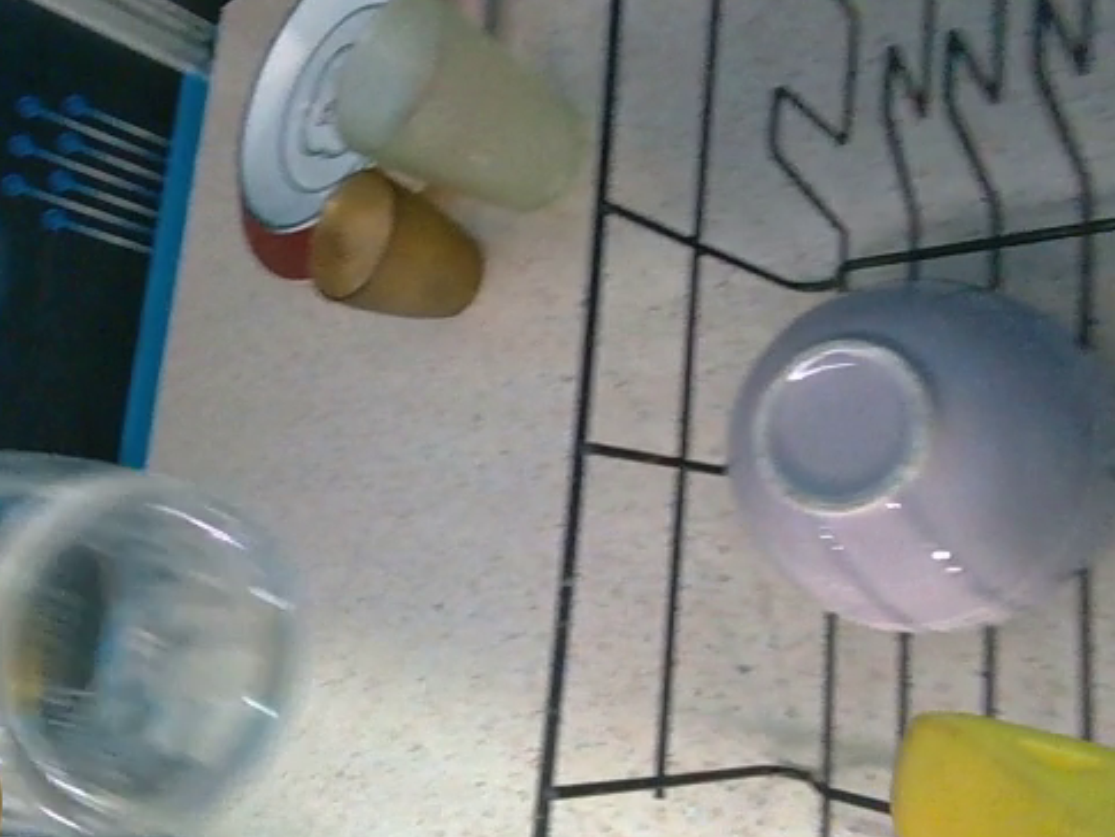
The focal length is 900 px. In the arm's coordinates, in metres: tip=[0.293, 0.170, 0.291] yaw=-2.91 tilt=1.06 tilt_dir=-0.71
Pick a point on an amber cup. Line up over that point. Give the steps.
Amber cup: at (398, 247)
Spot straight below the gripper: (1101, 739)
Error right in the image ≈ -0.233 m
Error up in the image ≈ 0.237 m
Image right, in the arm's axes = (cos(yaw), sin(yaw)) = (cos(-2.91), sin(-2.91)) = (-0.973, -0.230)
Image up, in the arm's axes = (-sin(yaw), cos(yaw)) = (0.230, -0.973)
Move = error right × image right + error up × image up = -0.233 × (-0.973, -0.230) + 0.237 × (0.230, -0.973) = (0.281, -0.177) m
New position = tip + move = (0.293, 0.170) + (0.281, -0.177) = (0.574, -0.007) m
Distance to move = √(0.281² + (-0.177)²) = 0.332 m
Lined up to begin with (within 0.02 m)? 0.332 ≥ 0.02, so no
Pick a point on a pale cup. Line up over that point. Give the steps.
Pale cup: at (458, 100)
Spot straight below the gripper: (1101, 739)
Error right in the image ≈ -0.164 m
Error up in the image ≈ 0.273 m
Image right, in the arm's axes = (cos(yaw), sin(yaw)) = (cos(-2.91), sin(-2.91)) = (-0.973, -0.230)
Image up, in the arm's axes = (-sin(yaw), cos(yaw)) = (0.230, -0.973)
Move = error right × image right + error up × image up = -0.164 × (-0.973, -0.230) + 0.273 × (0.230, -0.973) = (0.222, -0.228) m
New position = tip + move = (0.293, 0.170) + (0.222, -0.228) = (0.515, -0.058) m
Distance to move = √(0.222² + (-0.228)²) = 0.318 m
Lined up to begin with (within 0.02 m)? 0.318 ≥ 0.02, so no
